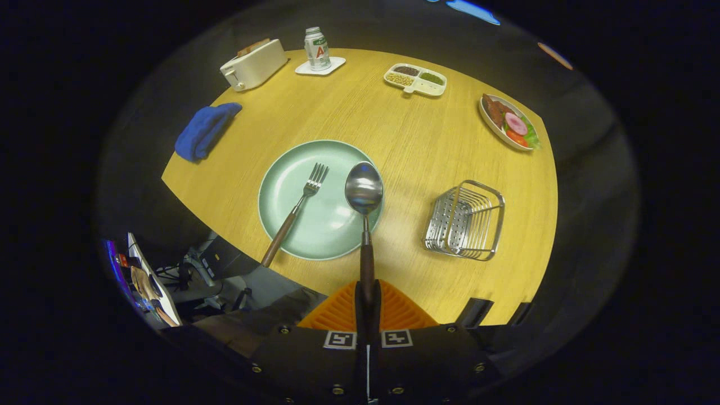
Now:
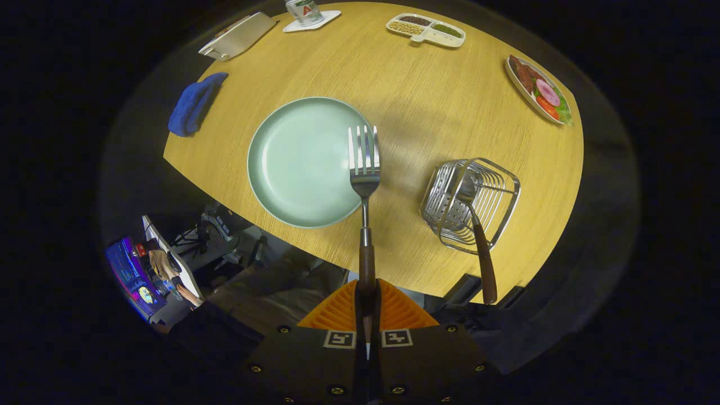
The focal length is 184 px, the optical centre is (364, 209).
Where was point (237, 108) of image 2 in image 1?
[249, 144]
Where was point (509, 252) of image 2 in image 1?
[508, 271]
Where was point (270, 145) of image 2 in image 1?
[283, 181]
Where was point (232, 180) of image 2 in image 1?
[236, 212]
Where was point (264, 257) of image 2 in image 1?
[247, 306]
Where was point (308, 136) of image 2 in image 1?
[319, 176]
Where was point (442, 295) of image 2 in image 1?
[453, 320]
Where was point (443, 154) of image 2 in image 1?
[436, 192]
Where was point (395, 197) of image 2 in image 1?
[398, 233]
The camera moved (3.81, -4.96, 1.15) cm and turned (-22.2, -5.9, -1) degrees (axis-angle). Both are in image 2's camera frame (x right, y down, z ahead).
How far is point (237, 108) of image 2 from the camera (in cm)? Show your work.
In image 1: (249, 144)
Lens distortion: too large to triangulate
Depth by eye ≈ 24.4 cm
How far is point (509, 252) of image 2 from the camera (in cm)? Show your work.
In image 1: (508, 271)
Lens distortion: too large to triangulate
Depth by eye ≈ 25.4 cm
